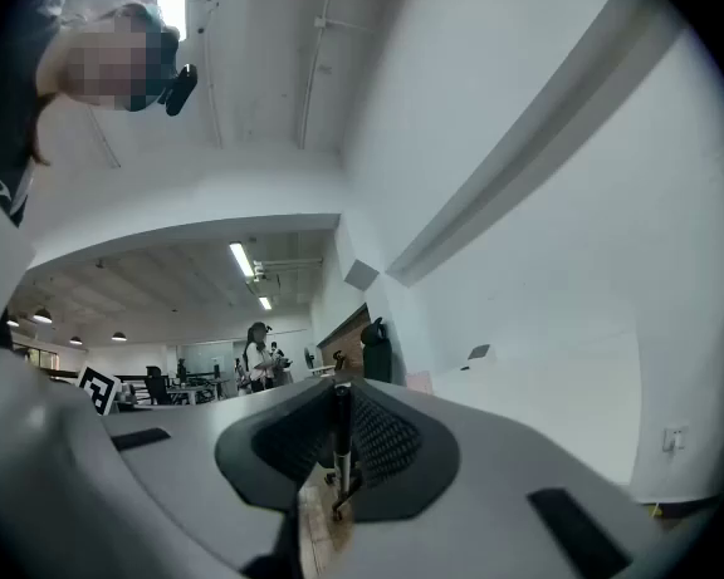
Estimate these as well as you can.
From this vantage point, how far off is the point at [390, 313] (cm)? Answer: 131
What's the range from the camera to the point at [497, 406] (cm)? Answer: 45
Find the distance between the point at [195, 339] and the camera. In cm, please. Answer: 422
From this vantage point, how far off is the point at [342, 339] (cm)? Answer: 329
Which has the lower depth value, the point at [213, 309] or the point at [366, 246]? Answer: point at [366, 246]
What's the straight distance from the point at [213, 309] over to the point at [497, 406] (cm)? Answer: 638
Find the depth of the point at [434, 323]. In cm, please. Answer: 118
